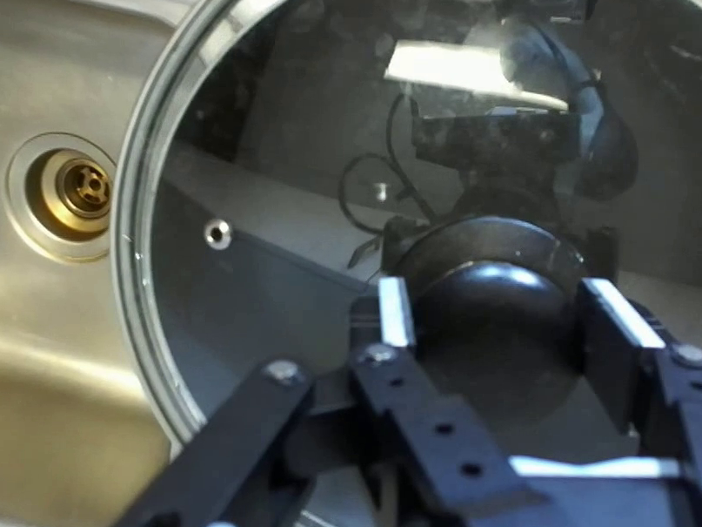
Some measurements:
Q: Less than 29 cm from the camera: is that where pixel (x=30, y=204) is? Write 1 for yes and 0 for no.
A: 0
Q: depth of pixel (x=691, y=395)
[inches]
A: The depth is 4.2 in.
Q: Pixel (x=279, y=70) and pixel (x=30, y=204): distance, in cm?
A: Somewhere around 47.7 cm.
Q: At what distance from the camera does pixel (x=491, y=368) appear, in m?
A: Around 0.161 m.
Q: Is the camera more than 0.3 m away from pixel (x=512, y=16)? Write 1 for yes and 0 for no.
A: 0
